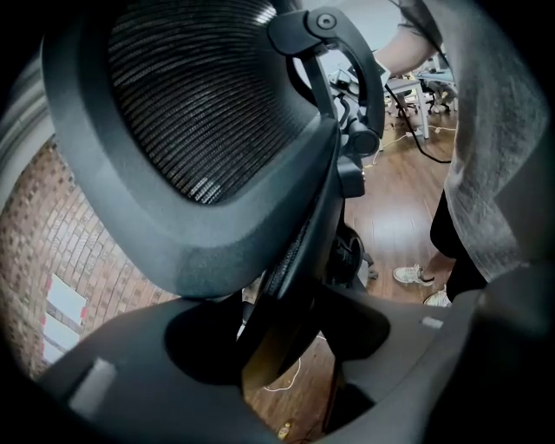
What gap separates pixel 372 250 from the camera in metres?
0.845

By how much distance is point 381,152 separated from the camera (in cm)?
134.2

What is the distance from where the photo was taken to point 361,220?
104.6 cm

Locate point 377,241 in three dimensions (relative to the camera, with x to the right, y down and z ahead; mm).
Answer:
(773, 151, 852)

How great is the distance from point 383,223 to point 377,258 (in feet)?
1.028

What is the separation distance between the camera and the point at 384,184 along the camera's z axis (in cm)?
107.5

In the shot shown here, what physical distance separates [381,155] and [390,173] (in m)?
0.425

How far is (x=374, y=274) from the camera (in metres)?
0.720

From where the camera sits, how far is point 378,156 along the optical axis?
132.9 centimetres

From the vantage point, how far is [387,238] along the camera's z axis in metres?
0.815

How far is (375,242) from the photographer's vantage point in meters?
0.863

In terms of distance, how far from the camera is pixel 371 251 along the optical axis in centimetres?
84.2

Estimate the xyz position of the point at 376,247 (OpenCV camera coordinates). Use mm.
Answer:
(751, 194, 833)

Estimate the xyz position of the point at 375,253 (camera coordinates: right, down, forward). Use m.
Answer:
(0.729, 0.235, 0.814)
